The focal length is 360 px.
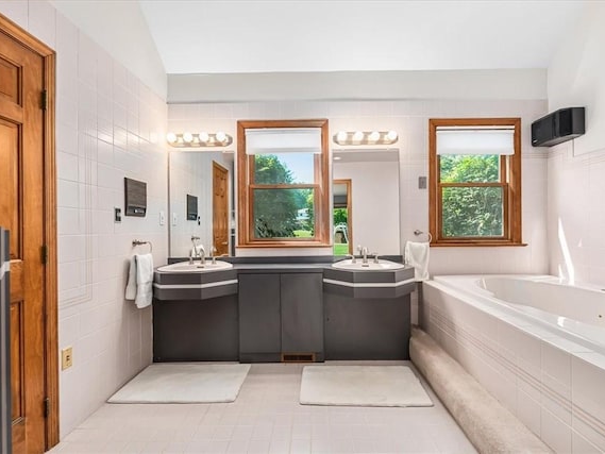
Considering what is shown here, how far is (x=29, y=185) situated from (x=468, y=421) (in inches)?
96.3

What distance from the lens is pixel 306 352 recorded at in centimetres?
291

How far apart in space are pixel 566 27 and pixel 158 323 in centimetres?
404

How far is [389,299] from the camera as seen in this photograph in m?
2.92

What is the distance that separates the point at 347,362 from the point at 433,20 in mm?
2798

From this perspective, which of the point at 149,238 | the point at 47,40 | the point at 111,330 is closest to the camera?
the point at 47,40

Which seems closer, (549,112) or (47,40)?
(47,40)

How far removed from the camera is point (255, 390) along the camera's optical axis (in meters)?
2.45

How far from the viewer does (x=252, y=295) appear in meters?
2.92

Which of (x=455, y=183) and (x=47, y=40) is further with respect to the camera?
(x=455, y=183)

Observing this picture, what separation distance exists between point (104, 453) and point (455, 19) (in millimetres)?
3634

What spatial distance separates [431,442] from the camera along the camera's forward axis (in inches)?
71.1

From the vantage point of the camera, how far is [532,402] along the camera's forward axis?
158 centimetres

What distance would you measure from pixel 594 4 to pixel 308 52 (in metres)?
2.12

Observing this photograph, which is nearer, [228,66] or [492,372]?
[492,372]

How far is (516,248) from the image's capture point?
3.19 metres

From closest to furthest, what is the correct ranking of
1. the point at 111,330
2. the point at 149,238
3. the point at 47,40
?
the point at 47,40 < the point at 111,330 < the point at 149,238

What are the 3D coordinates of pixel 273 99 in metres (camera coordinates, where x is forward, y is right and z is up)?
(3.21, -0.25, 1.14)

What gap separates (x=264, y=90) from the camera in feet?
10.5

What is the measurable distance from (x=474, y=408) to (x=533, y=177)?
2.26m

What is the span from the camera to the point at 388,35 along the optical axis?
2.89 m

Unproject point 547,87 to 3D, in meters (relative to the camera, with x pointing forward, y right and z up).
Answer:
(3.12, 2.16, 1.23)

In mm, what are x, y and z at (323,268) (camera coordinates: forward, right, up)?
(2817, 169, -325)
